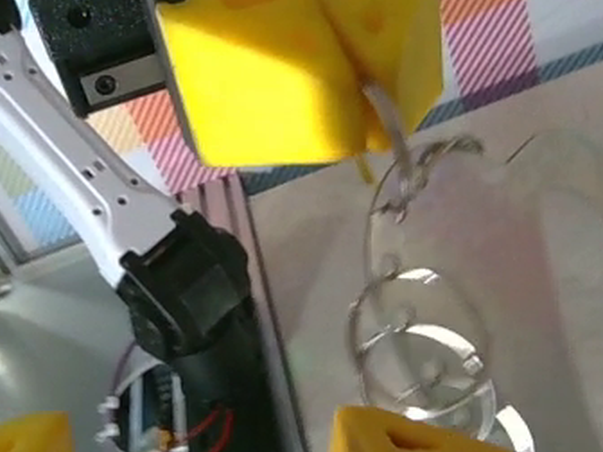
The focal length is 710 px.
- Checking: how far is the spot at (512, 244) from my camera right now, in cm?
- 59.5 cm.
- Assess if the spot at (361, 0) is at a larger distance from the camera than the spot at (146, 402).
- No.
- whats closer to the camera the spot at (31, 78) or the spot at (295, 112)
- The spot at (295, 112).
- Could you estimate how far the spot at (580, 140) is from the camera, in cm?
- 67.4 cm.
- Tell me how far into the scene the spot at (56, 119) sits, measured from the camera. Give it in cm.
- 47.0 cm.
